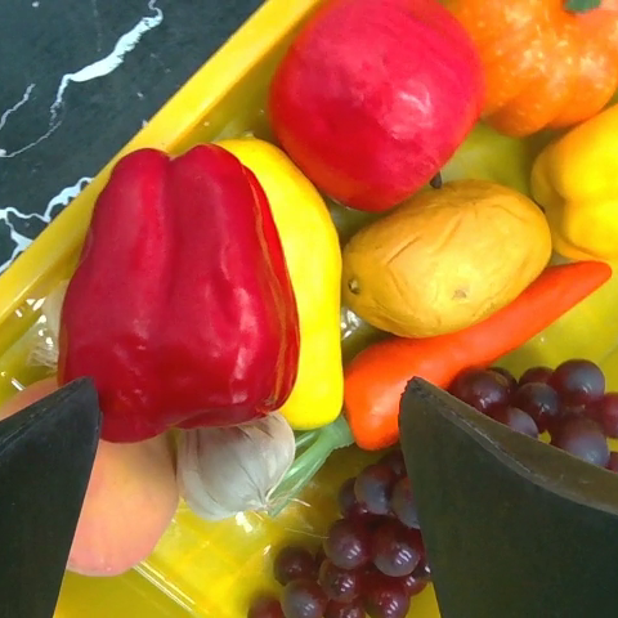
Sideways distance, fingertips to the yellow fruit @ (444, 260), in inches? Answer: 3.2 to the right
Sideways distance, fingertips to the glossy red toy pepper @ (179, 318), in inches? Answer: 0.5 to the left
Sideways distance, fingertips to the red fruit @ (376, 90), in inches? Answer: 2.0 to the right
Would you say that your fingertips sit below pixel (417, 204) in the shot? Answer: yes
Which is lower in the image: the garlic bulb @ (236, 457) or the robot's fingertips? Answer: the garlic bulb @ (236, 457)
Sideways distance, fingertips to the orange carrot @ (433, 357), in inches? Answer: 3.4 to the right
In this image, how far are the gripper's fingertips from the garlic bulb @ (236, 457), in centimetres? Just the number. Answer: 6.0
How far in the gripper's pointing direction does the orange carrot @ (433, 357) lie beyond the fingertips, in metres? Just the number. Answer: 0.058
